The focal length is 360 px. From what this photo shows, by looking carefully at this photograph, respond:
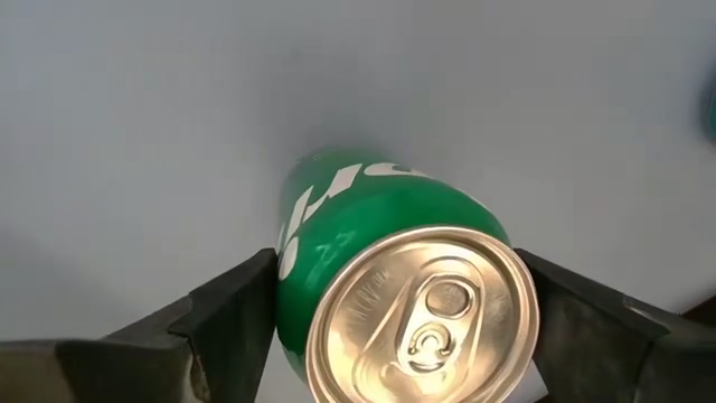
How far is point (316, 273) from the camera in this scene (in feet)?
0.260

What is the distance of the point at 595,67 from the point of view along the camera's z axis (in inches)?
6.64

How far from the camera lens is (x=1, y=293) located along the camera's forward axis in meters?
0.212

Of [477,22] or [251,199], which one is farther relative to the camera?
[251,199]

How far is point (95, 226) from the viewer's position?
19.8 cm

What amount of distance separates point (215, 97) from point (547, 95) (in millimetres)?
160

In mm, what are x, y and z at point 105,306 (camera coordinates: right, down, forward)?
(-154, 61, 215)

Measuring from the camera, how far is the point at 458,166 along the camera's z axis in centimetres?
18.5

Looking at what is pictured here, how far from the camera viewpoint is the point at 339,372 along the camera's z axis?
0.080 metres

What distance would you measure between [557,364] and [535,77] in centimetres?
13.7

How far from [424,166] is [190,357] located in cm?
14.7

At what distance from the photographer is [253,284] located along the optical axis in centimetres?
8.3

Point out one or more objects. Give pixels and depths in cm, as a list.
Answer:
- upright green Sprite soda can (392, 258): 7.6 cm

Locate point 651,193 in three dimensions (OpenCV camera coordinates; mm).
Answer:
(153, -6, 189)

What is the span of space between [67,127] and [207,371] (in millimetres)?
181

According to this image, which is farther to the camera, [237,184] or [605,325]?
[237,184]

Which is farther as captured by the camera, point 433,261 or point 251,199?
point 251,199

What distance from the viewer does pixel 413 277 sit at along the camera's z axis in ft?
0.255
